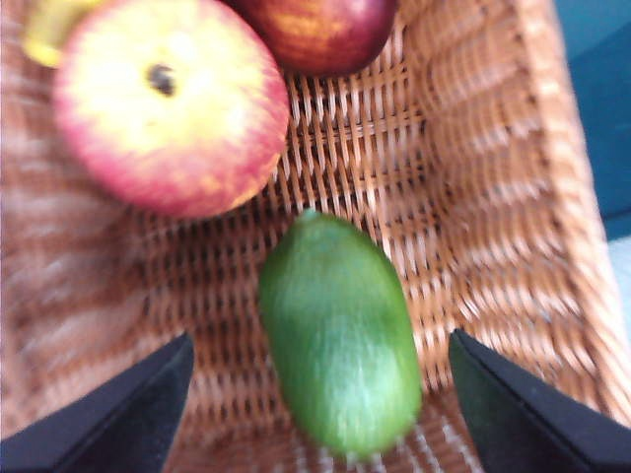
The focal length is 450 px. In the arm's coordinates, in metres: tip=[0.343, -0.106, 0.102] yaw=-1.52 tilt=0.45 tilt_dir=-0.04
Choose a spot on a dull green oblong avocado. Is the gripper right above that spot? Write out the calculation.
Dull green oblong avocado: at (341, 336)
Spot straight below the gripper: (324, 337)
Gap right in the picture ≈ 0.005 m
Gap up in the picture ≈ 0.001 m
Picture right, in the arm's axes = (cos(yaw), sin(yaw)) = (cos(-1.52), sin(-1.52)) = (0.051, -0.999)
Picture up, in the arm's axes = (-sin(yaw), cos(yaw)) = (0.999, 0.051)
Move = gap right × picture right + gap up × picture up = 0.005 × (0.051, -0.999) + 0.001 × (0.999, 0.051) = (0.001, -0.005) m
Goal = tip + move = (0.343, -0.106) + (0.001, -0.005) = (0.344, -0.111) m
Length of the move = √(0.001² + (-0.005)²) = 0.005 m
Lined up (within 0.02 m)? 0.005 < 0.02, so yes
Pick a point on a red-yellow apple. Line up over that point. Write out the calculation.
Red-yellow apple: at (169, 102)
Spot straight below the gripper: (324, 337)
Gap right in the picture ≈ -0.044 m
Gap up in the picture ≈ 0.067 m
Picture right, in the arm's axes = (cos(yaw), sin(yaw)) = (cos(-1.52), sin(-1.52)) = (0.051, -0.999)
Picture up, in the arm's axes = (-sin(yaw), cos(yaw)) = (0.999, 0.051)
Move = gap right × picture right + gap up × picture up = -0.044 × (0.051, -0.999) + 0.067 × (0.999, 0.051) = (0.065, 0.047) m
Goal = tip + move = (0.343, -0.106) + (0.065, 0.047) = (0.408, -0.059) m
Length of the move = √(0.065² + 0.047²) = 0.080 m
Lined up before moving (within 0.02 m)? 0.080 ≥ 0.02, so no
